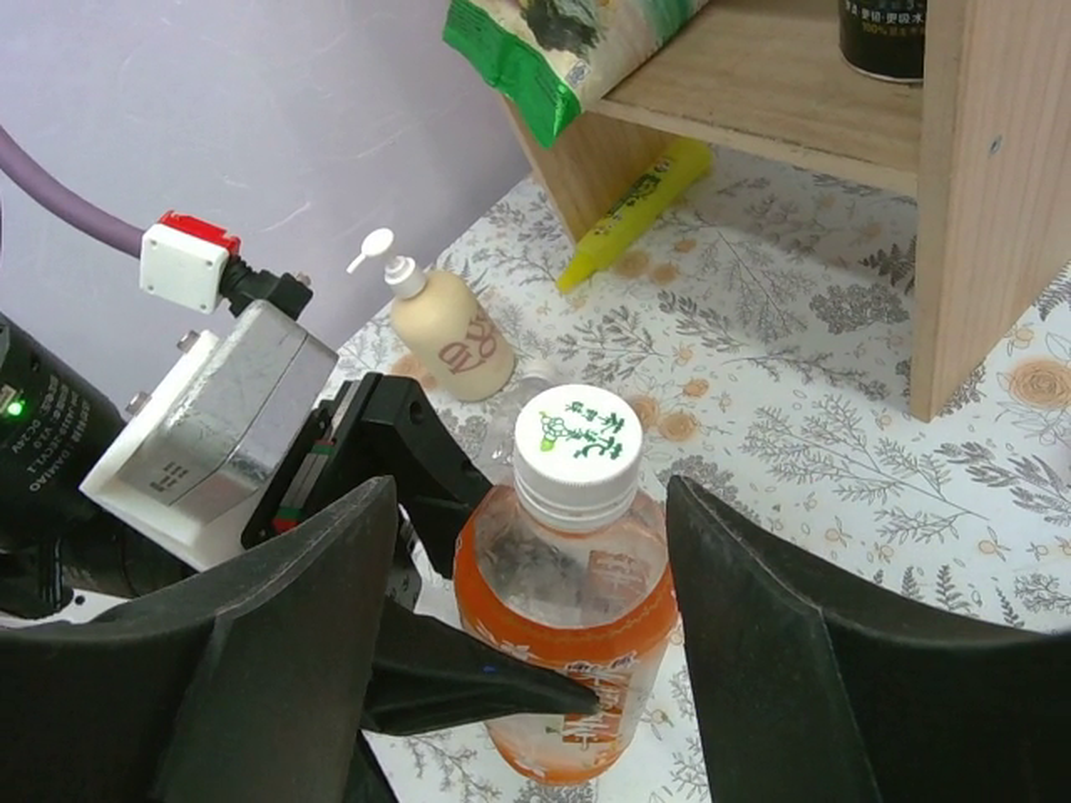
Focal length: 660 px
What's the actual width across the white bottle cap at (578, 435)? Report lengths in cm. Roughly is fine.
3 cm

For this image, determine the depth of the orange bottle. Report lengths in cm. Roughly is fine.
17 cm

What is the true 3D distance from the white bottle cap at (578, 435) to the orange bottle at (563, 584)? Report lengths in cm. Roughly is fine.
5 cm

